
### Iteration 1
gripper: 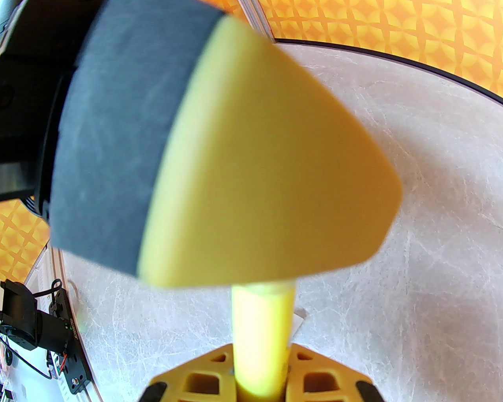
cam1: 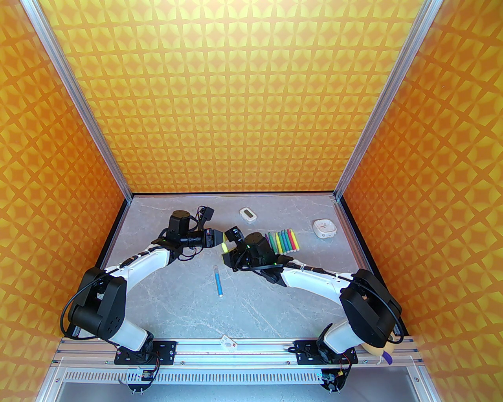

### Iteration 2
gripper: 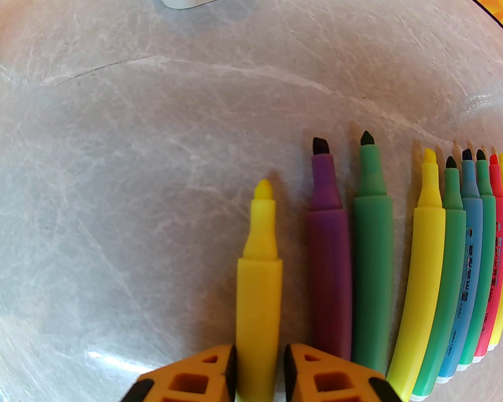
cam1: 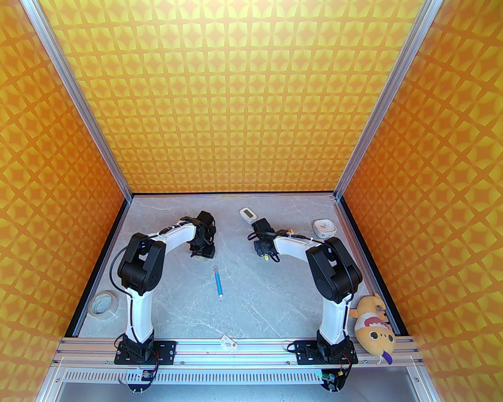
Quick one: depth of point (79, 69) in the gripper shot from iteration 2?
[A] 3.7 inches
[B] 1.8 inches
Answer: [A] 3.7 inches
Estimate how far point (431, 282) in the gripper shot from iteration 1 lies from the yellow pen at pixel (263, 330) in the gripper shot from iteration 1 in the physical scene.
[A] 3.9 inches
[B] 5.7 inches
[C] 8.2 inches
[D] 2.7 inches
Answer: [C] 8.2 inches
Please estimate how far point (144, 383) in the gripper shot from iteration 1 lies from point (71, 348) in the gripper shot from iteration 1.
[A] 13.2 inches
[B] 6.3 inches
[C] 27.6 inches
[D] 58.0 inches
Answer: [B] 6.3 inches
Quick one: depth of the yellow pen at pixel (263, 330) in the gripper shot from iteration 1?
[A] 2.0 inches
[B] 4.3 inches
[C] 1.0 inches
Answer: [A] 2.0 inches
